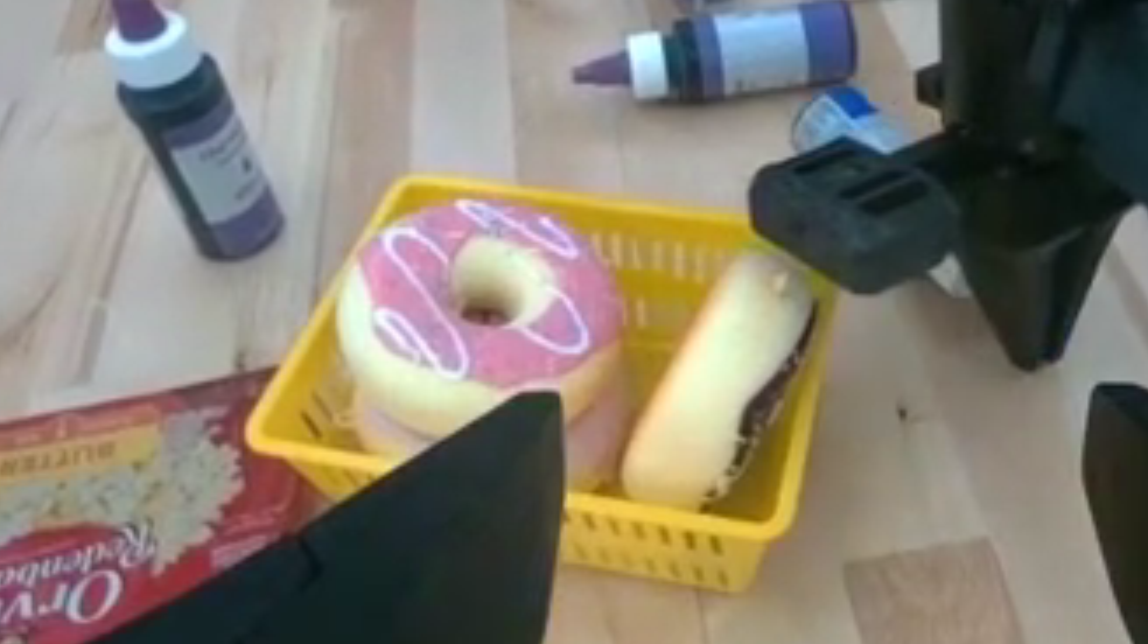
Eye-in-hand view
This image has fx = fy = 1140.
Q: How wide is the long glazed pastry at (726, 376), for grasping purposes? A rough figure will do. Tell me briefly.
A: Around 32mm across.
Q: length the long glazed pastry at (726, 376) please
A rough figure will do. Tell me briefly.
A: 75mm, roughly.
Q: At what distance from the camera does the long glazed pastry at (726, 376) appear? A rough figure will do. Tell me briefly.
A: 297mm from the camera.
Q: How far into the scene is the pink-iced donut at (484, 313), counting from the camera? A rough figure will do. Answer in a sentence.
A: I'd estimate 350mm.
